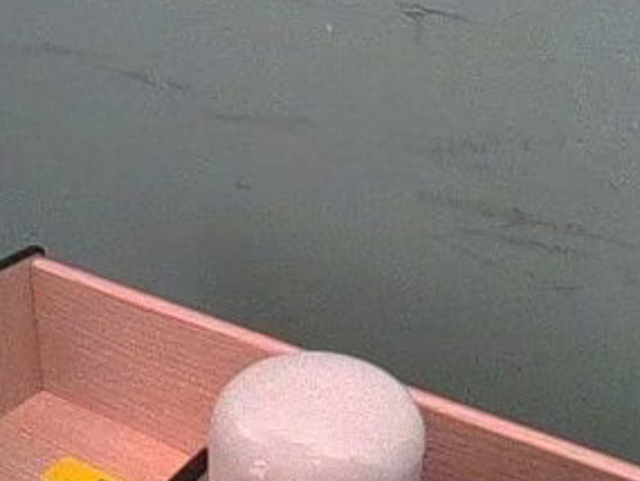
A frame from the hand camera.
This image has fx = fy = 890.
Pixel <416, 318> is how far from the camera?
Around 32.7 centimetres.
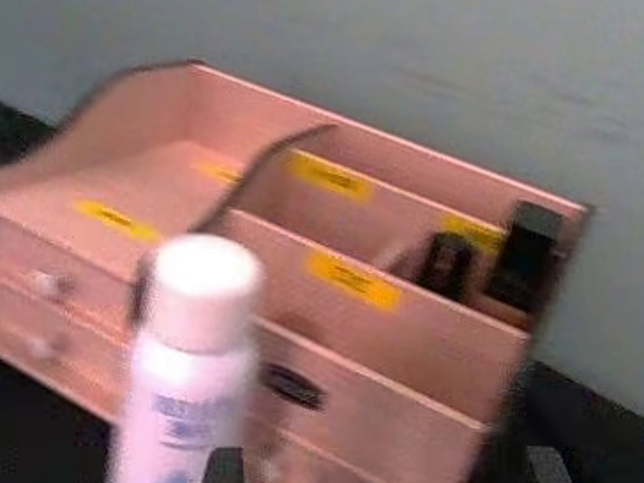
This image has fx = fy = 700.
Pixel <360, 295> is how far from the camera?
Around 33.6 centimetres.
